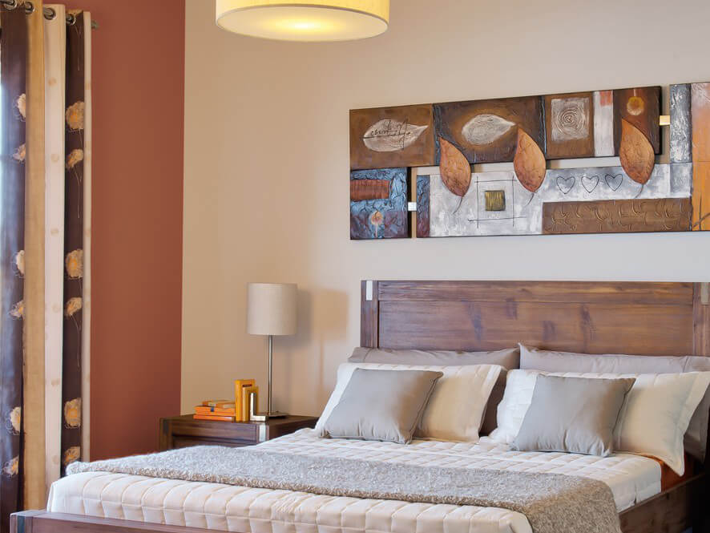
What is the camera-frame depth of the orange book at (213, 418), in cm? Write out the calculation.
Edges: (192, 417), (234, 419)
Physical span across the view ≈ 21.2 cm
Apparent span = √((234 − 192)² + (419 − 417)²) = 42 px
Focal length ≈ 990 px
Depth = focal length × physical span / apparent span = 990 × 21.2 / 42 = 499.7 cm
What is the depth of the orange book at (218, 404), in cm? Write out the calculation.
Edges: (201, 404), (234, 404)
Physical span across the view ≈ 16.9 cm
Apparent span = 234 − 201 = 33 px
Depth = focal length × physical span / apparent span = 990 × 16.9 / 33 = 507.0 cm
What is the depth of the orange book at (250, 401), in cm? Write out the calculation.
Edges: (250, 386), (250, 421)
Physical span across the view ≈ 17.2 cm
Apparent span = 421 − 386 = 35 px
Depth = focal length × physical span / apparent span = 990 × 17.2 / 35 = 486.5 cm
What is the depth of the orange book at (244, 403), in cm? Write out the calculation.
Edges: (245, 379), (245, 422)
Physical span across the view ≈ 21.4 cm
Apparent span = 422 − 379 = 43 px
Depth = focal length × physical span / apparent span = 990 × 21.4 / 43 = 492.7 cm
